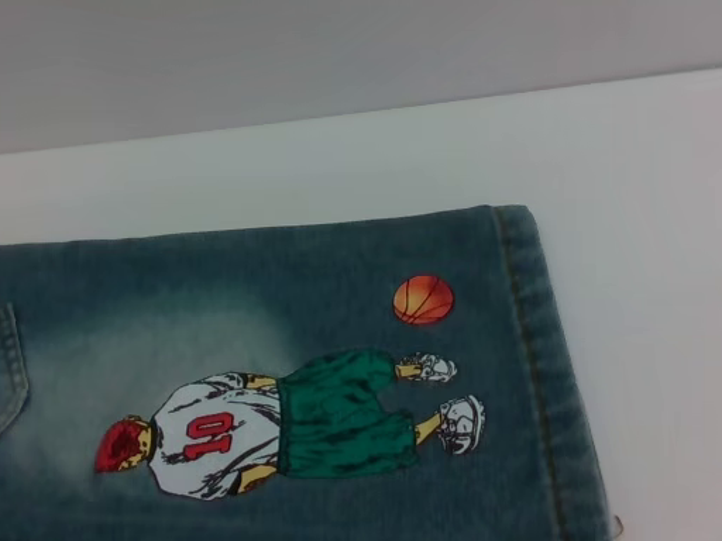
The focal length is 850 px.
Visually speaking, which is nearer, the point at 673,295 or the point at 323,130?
the point at 673,295

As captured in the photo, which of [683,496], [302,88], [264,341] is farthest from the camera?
[302,88]

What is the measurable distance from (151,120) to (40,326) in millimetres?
144

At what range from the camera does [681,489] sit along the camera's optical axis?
31.9cm

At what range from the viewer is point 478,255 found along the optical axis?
1.331ft

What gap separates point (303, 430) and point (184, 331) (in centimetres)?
8.7

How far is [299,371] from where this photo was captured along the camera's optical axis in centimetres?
38.4

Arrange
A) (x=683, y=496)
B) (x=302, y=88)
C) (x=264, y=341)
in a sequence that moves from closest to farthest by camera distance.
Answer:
(x=683, y=496)
(x=264, y=341)
(x=302, y=88)

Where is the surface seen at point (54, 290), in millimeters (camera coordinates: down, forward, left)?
(11, 447, 161)

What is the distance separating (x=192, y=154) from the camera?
505 mm

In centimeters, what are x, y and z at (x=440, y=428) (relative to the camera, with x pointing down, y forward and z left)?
(6.5, 35.0, -3.2)

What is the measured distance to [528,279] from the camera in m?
0.39

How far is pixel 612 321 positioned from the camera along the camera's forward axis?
37.1 centimetres

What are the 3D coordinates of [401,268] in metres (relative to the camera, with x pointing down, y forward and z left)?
(-0.001, 0.412, -0.019)

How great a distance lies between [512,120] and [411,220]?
9.0 centimetres

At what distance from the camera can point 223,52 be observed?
46.2cm

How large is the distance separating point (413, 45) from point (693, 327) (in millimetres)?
204

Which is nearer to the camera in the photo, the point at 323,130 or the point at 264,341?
the point at 264,341

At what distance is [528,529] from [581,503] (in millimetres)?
22

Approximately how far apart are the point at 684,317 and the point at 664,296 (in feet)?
0.04

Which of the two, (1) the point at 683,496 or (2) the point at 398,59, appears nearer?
(1) the point at 683,496

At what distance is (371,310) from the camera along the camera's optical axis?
15.69 inches

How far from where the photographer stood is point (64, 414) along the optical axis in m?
0.39
